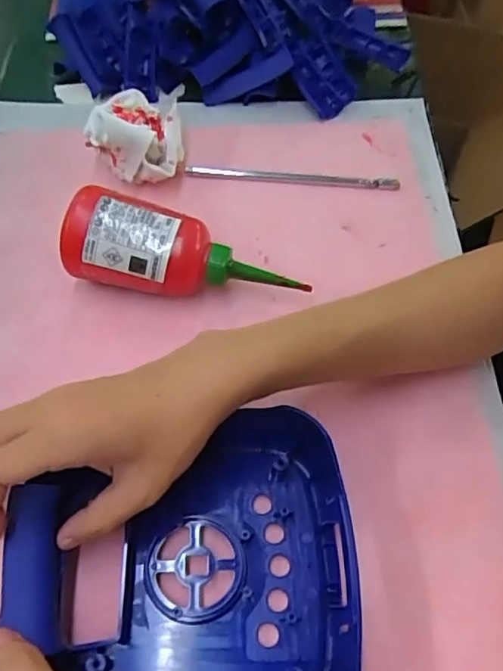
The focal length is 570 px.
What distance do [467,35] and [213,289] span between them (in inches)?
35.95

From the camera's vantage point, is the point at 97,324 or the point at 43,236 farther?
the point at 43,236

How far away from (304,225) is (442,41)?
79.2cm

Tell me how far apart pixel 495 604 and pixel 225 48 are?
0.495 meters

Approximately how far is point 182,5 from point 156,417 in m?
0.437

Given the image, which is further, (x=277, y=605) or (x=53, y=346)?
(x=53, y=346)

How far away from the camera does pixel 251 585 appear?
0.308 m

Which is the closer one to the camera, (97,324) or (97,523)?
(97,523)

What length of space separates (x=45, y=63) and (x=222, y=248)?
31.6 cm

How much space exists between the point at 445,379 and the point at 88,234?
0.254 m

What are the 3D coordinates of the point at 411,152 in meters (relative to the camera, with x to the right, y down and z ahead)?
(0.142, -0.161, 0.519)

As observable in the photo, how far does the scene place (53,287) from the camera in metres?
0.414

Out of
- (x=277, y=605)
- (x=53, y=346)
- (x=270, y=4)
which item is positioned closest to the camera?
(x=277, y=605)

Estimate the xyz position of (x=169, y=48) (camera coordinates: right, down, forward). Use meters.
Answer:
(-0.074, -0.254, 0.517)

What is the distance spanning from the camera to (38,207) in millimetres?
462

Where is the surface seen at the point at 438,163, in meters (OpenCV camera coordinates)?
(0.162, -0.149, 0.510)

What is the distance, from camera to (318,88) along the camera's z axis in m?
0.528

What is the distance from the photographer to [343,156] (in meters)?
0.515

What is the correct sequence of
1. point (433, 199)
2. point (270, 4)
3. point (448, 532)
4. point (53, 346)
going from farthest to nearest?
point (270, 4)
point (433, 199)
point (53, 346)
point (448, 532)

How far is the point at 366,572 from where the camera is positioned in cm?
32.1

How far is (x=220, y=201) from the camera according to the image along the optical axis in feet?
1.552

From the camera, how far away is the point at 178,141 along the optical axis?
0.461 metres

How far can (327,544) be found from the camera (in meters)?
0.322
